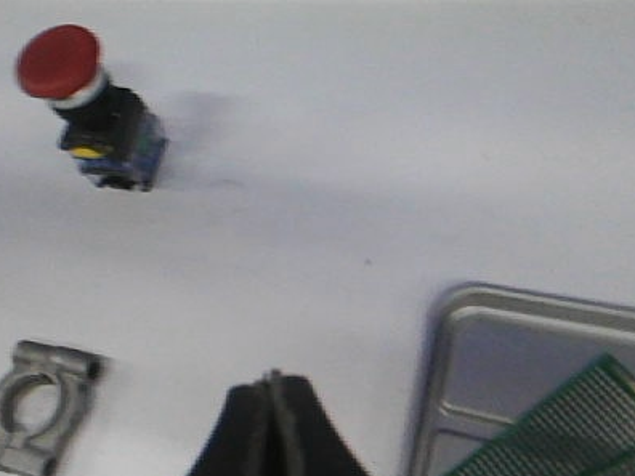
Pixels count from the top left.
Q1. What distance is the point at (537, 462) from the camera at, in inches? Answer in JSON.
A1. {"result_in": 10.8}

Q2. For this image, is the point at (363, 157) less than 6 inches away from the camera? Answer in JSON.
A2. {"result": false}

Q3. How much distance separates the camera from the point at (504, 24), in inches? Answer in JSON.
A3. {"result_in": 14.9}

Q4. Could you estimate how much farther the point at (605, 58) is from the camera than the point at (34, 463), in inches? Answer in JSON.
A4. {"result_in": 2.2}

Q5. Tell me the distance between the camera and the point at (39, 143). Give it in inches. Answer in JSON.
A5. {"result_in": 15.9}

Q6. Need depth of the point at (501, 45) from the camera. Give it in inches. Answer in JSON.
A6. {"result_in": 14.6}

